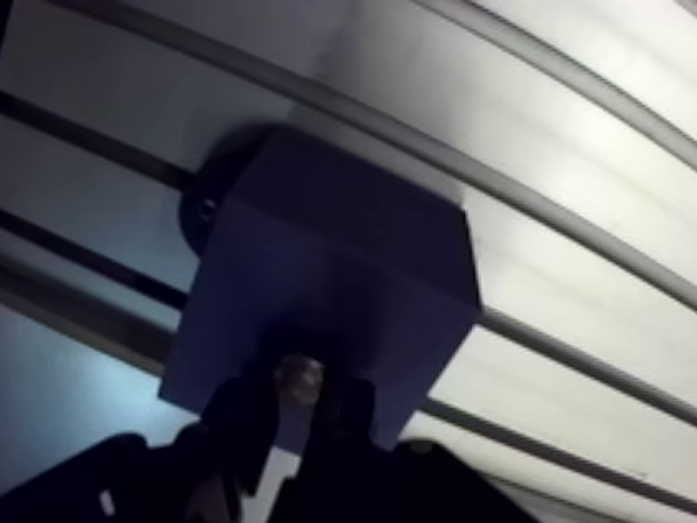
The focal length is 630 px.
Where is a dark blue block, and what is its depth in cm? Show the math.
Pixel: (336, 275)
Edge pixels: (204, 257), (457, 346)
Size in pixels = sqrt((457 - 204)^2 + (346 - 257)^2) = 268 px
Real size: about 7.4 cm
Distance = focal length * real size / size in pixels = 630 * 7.4 / 268 = 17.4 cm
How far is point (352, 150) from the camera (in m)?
0.220
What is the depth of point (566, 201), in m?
0.229
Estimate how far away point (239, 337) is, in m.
0.175
